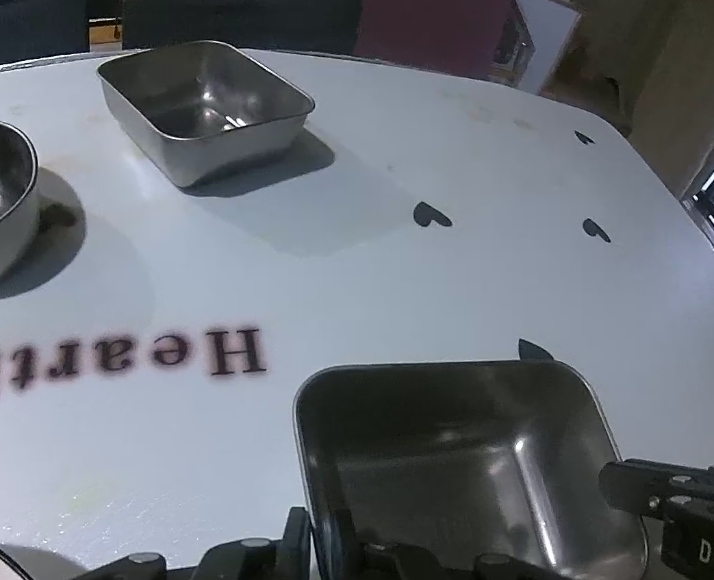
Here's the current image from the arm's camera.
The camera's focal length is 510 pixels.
the spot at pixel (x=674, y=494) depth value: 155 mm
direct distance the spot at pixel (x=674, y=494)–the spot at pixel (x=162, y=464): 202 mm
farther object (the spot at pixel (x=529, y=16) | the spot at pixel (x=142, y=304)): the spot at pixel (x=529, y=16)
